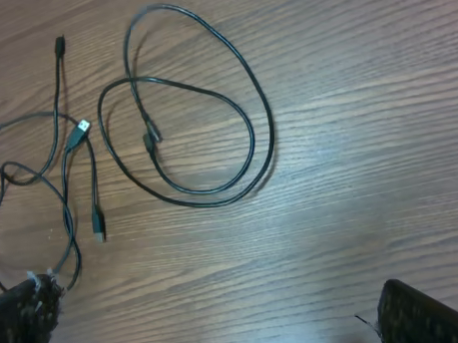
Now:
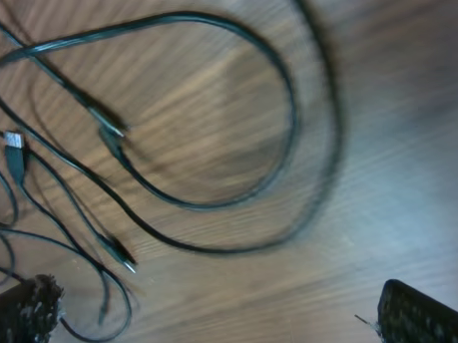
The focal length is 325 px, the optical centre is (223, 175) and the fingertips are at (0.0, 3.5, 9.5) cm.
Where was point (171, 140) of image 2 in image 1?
[181, 152]
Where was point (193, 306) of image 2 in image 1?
[126, 289]
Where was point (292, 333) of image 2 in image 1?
[195, 321]
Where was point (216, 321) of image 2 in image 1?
[138, 306]
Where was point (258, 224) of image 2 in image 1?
[208, 217]
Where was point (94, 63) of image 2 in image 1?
[162, 103]
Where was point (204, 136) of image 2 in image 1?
[201, 155]
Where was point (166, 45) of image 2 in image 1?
[203, 107]
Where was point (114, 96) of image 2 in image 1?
[162, 121]
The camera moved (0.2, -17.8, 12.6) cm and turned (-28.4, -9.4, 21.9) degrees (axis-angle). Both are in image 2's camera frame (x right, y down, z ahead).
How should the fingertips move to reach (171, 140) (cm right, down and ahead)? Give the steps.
In image 1: (181, 152)
Lens distortion: small
Without the rotation = (181, 152) rotated by (28.4, 9.4, -21.9) degrees = (191, -15)
Shift in y = -15 − 140 = -155 px
Pixels from centre = -15 − 175 = -190 px
Depth = (focal length × move down − pixels from centre × move ahead) / shift = (325 × (-17.8) − (-190) × 12.6) / (-155) = (-5785 − (-2394)) / (-155) = -3391 / (-155) = 21.9 cm
Right of the camera = (x − centre x) × depth / focal length = (171 − 223) × 21.9 / 325 = -3.5 cm
Down from the camera = (y − centre y) × depth / focal length = (140 − 175) × 21.9 / 325 = -2.4 cm
Offset = (right, down, depth) − fingertips = (-3.5, -2.4, 21.9) − (0.0, 3.5, 9.5) = (-3.5, -5.9, 12.4) cm
Between the fingers? no
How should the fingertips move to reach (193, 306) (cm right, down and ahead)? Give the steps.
In image 1: (126, 289)
Lens distortion: small
Without the rotation = (126, 289) rotated by (28.4, 9.4, -21.9) degrees = (201, 141)
Shift in y = 141 − 306 = -165 px
Pixels from centre = 141 − 175 = -34 px
Depth = (focal length × move down − pixels from centre × move ahead) / shift = (325 × (-17.8) − (-34) × 12.6) / (-165) = (-5785 − (-428.4)) / (-165) = -5356.6 / (-165) = 32.5 cm
Right of the camera = (x − centre x) × depth / focal length = (193 − 223) × 32.5 / 325 = -3.0 cm
Down from the camera = (y − centre y) × depth / focal length = (306 − 175) × 32.5 / 325 = 13.1 cm
Offset = (right, down, depth) − fingertips = (-3.0, 13.1, 32.5) − (0.0, 3.5, 9.5) = (-3.0, 9.6, 23.0) cm
Between the fingers? no
